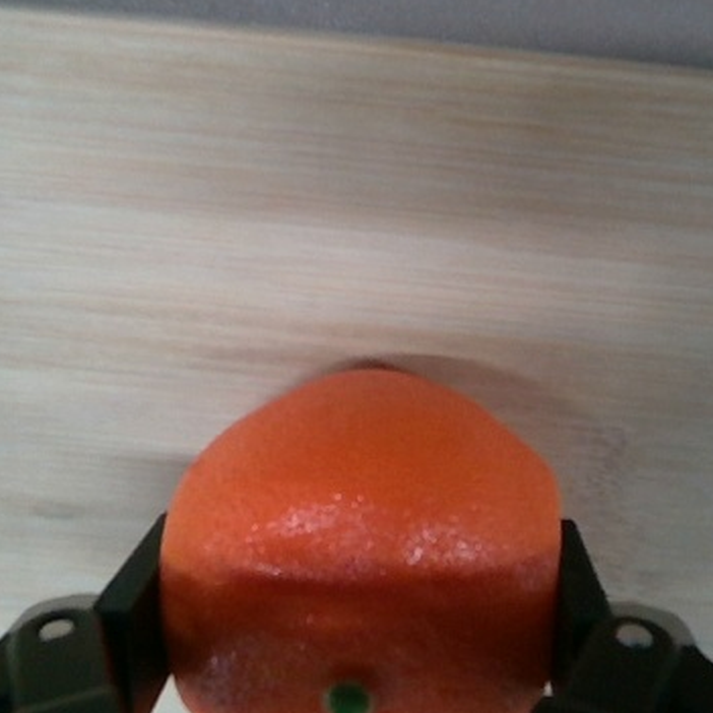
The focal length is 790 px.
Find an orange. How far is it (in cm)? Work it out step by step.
Location: (362, 535)
Edges: (161, 564), (557, 564)
Apparent size = 557 − 161 = 396 px
Physical size ≈ 6.5 cm
Depth = focal length × physical size ÷ apparent size = 790 × 6.5 ÷ 396 = 13.0 cm
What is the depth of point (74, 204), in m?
0.154
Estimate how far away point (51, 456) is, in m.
0.172
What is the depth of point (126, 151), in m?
0.150
